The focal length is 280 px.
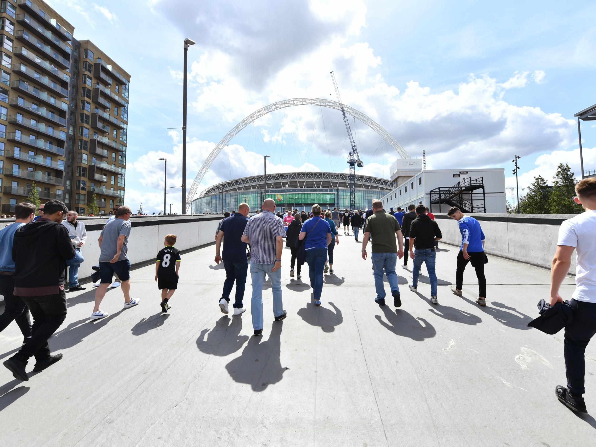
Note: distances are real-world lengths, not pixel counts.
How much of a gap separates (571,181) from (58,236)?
37560 mm

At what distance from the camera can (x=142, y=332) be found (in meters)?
4.02

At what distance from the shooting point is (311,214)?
7480 millimetres

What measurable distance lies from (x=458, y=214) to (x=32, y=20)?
199ft

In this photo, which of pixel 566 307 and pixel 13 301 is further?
pixel 13 301

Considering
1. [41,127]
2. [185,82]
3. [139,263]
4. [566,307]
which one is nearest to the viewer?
[566,307]

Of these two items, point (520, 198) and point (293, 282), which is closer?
point (293, 282)

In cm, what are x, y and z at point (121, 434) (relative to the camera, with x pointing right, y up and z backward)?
(-132, -158, -212)

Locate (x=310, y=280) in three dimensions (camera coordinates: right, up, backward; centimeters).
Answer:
(25, -112, -559)

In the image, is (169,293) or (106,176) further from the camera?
(106,176)

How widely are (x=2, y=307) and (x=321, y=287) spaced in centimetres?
587

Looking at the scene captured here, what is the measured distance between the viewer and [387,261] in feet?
16.8

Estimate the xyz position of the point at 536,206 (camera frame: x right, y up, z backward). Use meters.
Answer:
(25.54, 1.82, -30.31)

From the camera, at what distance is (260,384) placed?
274 cm

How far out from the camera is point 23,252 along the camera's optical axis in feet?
9.74

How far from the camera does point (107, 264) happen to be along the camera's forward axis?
4.87 meters

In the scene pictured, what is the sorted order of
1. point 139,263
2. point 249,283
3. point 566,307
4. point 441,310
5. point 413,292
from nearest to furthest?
point 566,307, point 441,310, point 413,292, point 249,283, point 139,263

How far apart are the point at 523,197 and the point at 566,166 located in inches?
372

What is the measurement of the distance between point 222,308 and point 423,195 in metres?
34.0

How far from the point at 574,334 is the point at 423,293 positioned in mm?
3647

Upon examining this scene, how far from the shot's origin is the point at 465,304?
5.13 metres

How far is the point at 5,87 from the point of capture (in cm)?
3689

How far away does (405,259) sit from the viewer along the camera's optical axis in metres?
9.11
